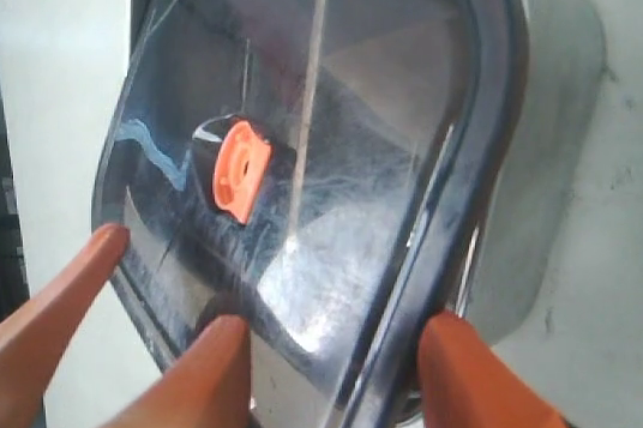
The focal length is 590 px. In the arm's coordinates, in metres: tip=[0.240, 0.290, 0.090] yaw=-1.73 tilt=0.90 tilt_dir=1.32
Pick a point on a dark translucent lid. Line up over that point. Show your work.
Dark translucent lid: at (367, 62)
Where the gripper would land: (368, 348)
Offset right in the image ≈ -0.025 m
Offset up in the image ≈ 0.057 m
Image right, in the arm's axes = (cos(yaw), sin(yaw)) = (cos(-1.73), sin(-1.73)) = (-0.159, -0.987)
Image up, in the arm's axes = (-sin(yaw), cos(yaw)) = (0.987, -0.159)
Move = offset right × image right + offset up × image up = -0.025 × (-0.159, -0.987) + 0.057 × (0.987, -0.159) = (0.060, 0.016) m
New position = tip + move = (0.240, 0.290) + (0.060, 0.016) = (0.300, 0.306) m
Distance to move = √(0.060² + 0.016²) = 0.062 m
Lined up before the move (within 0.02 m)? 0.062 ≥ 0.02, so no
